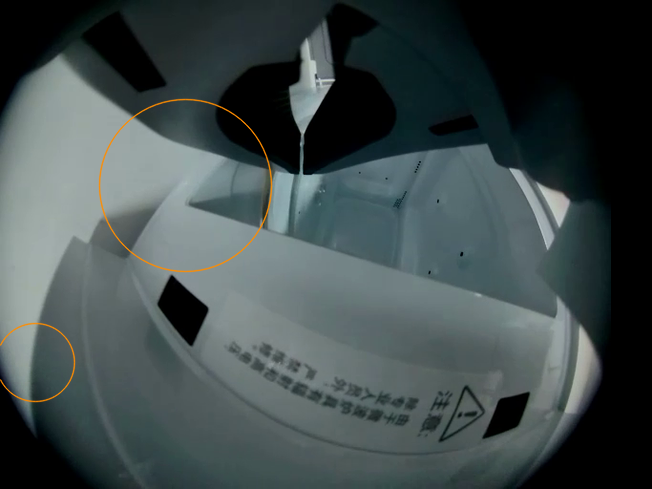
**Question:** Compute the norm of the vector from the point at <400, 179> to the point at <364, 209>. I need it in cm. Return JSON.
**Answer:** {"answer_cm": 10.6}

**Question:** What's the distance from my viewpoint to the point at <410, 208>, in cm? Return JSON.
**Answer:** {"answer_cm": 26.0}

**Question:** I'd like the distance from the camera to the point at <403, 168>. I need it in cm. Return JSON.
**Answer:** {"answer_cm": 23.8}

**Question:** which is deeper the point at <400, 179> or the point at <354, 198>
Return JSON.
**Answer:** {"answer": "point at <354, 198>"}

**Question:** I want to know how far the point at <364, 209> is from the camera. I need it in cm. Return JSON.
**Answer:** {"answer_cm": 32.0}

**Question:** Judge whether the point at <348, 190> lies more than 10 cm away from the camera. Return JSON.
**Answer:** {"answer": true}

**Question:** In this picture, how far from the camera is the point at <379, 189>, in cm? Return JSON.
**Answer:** {"answer_cm": 30.6}

